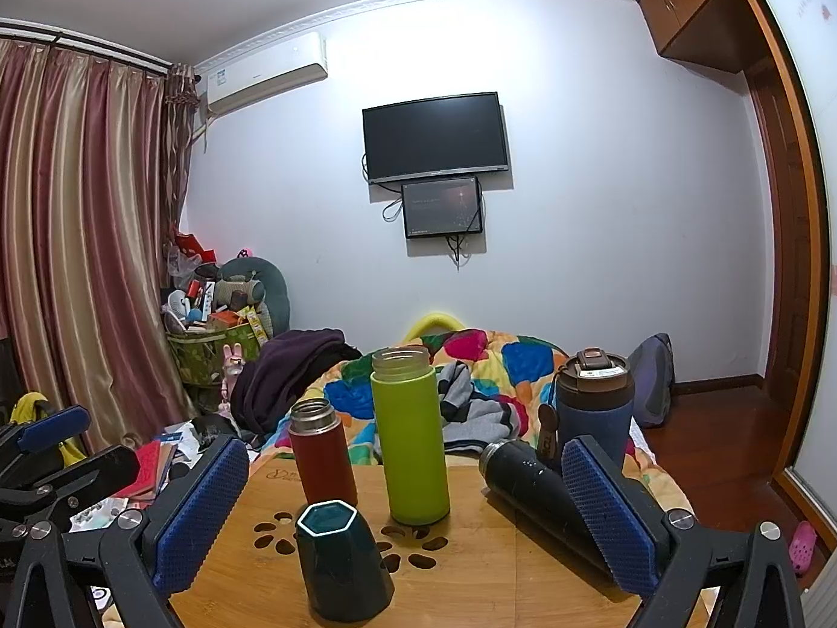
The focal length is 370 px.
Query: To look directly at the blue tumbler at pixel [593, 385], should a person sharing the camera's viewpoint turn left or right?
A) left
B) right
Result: B)
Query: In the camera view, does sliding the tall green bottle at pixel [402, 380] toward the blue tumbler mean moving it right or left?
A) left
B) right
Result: B)
